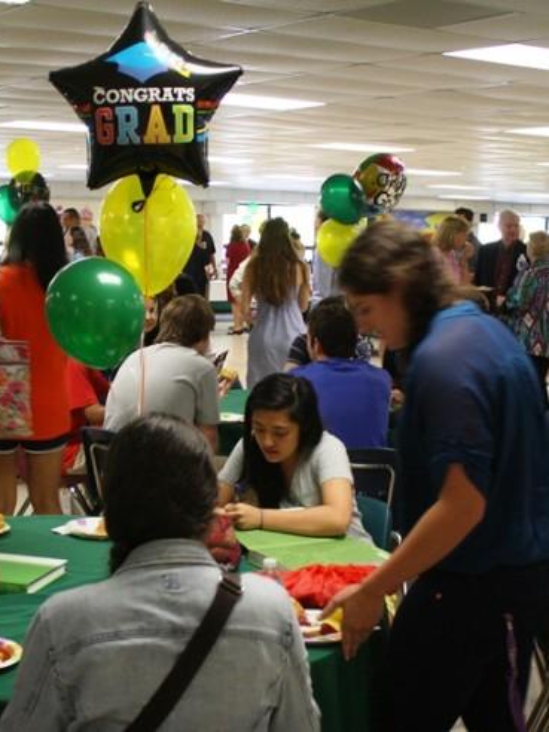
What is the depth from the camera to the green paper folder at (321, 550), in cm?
299.8
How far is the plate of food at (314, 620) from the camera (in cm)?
238.5
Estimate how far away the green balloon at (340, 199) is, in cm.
740.6
